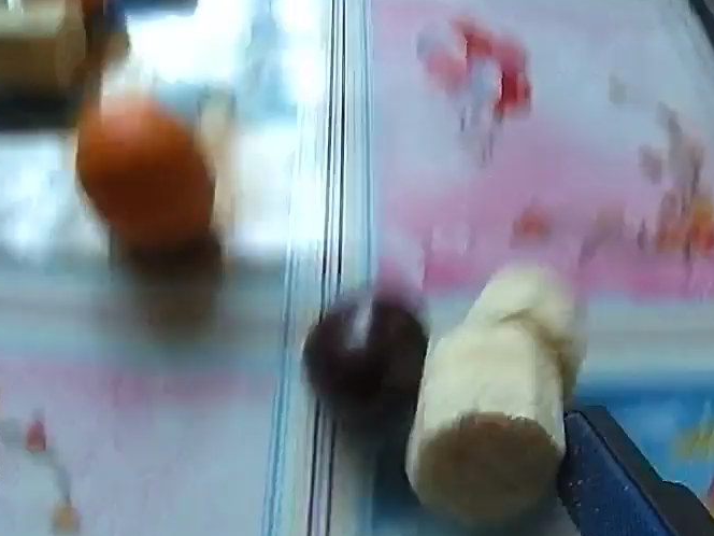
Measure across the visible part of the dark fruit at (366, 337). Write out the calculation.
True span ≈ 2.5 cm
Endpoints: (366, 291), (366, 411)
Span in pixels = 411 - 291 = 120 px
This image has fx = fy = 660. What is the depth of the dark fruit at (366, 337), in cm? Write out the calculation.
Distance = focal length × true span / span in pixels = 660 × 2.5 / 120 = 13.8 cm
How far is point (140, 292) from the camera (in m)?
0.165
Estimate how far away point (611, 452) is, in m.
0.088
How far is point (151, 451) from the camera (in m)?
0.141
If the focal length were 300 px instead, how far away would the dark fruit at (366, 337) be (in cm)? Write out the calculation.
Distance = focal length × true span / span in pixels = 300 × 2.5 / 120 = 6.2 cm
